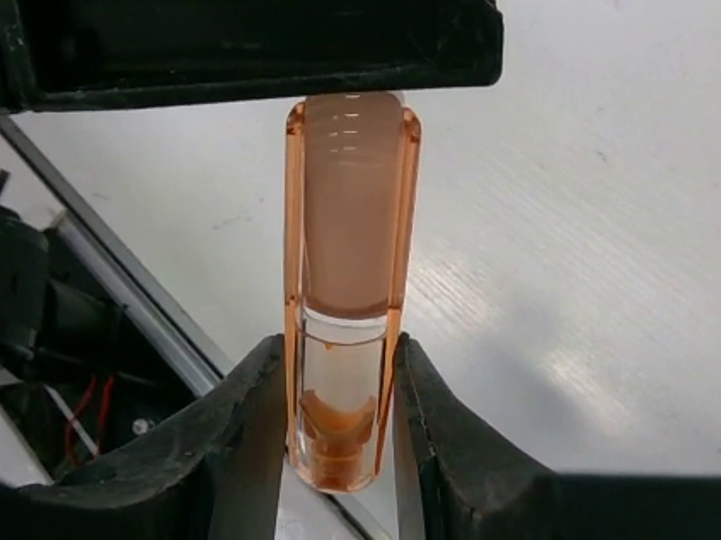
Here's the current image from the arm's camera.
Kindly provide the distance between the surface at column 40, row 372 and the surface at column 26, row 72. Answer in millimetres. Leave out the unit.
Answer:
336
Which of the surface at column 41, row 455 and the surface at column 26, row 72 is the camera farther from?
Answer:
surface at column 41, row 455
From where this photo was taken, how far away is the surface at column 40, row 372 in millimetres? Leave out the unit.
Answer:
393
Can you tell how far the surface at column 641, row 31 is from the camera in millimetres? Leave out the unit.
Answer:
400
